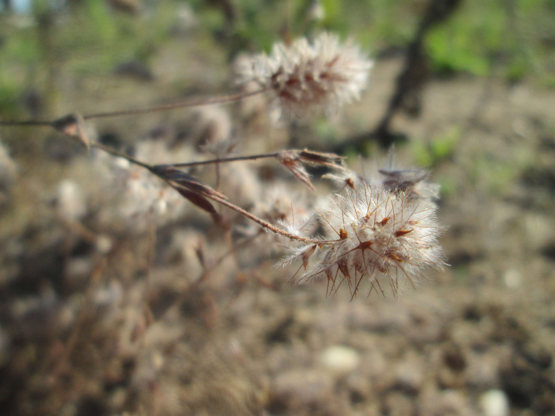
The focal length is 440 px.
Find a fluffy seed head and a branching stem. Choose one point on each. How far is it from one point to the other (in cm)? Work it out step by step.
Fluffy seed head: at (373, 241), depth: about 3.9 cm
Branching stem: at (224, 160), depth: about 4.1 cm
Difference in the image plane: about 1.5 cm
Depth difference = 4.1 - 3.9 = 0.2 cm
Distance = sqrt(difference in the image plane^2 + depth difference^2) = sqrt(1.5^2 + 0.2^2) = 1.5 cm
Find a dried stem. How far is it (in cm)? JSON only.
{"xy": [212, 196], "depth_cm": 3.9}
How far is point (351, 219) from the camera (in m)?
0.040
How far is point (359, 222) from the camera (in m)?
0.040
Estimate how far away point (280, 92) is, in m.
0.050
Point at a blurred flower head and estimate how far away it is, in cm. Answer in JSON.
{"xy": [310, 75], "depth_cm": 5.0}
